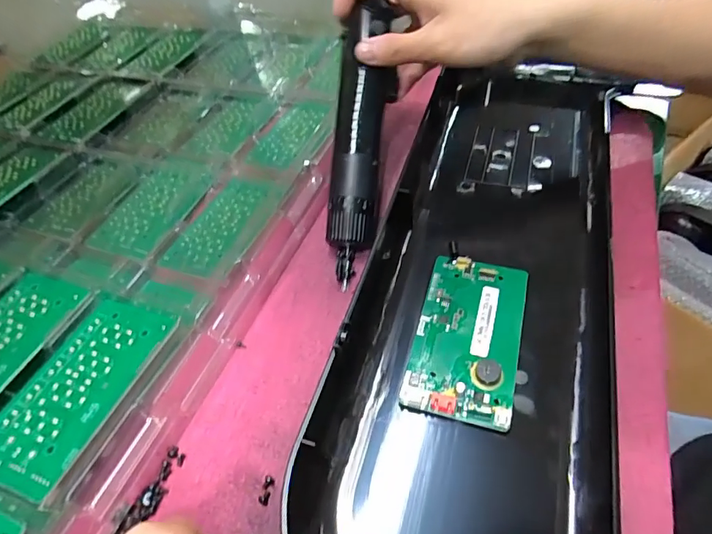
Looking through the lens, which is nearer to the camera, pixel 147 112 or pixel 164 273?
pixel 164 273

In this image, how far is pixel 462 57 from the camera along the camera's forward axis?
313 millimetres

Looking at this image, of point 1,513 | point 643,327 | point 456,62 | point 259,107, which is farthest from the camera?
point 259,107

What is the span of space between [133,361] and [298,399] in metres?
0.097

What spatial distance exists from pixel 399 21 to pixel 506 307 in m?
0.243

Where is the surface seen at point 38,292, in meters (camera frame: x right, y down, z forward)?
(-0.207, 0.016, 0.314)

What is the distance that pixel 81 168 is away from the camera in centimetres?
42.0

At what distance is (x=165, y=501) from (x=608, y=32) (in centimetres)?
39.2

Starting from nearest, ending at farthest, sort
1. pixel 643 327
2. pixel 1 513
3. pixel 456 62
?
pixel 1 513 < pixel 643 327 < pixel 456 62

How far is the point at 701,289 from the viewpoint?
0.690 metres

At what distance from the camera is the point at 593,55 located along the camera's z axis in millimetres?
318

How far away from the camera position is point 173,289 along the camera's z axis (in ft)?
1.062

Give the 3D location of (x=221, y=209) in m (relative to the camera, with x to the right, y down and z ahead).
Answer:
(-0.105, -0.046, 0.369)

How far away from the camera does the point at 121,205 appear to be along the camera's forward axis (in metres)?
0.382

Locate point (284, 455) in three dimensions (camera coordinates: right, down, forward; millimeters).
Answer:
(-38, 101, 257)

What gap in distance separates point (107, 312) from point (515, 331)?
9.92 inches

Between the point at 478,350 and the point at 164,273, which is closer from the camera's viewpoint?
the point at 478,350

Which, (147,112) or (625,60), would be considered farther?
(147,112)

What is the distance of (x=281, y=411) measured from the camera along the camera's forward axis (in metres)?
0.272

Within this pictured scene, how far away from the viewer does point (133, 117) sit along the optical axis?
464 mm

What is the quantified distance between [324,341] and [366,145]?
0.452 feet

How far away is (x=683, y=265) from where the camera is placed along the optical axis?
0.705 metres

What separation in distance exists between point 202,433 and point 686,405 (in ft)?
1.873
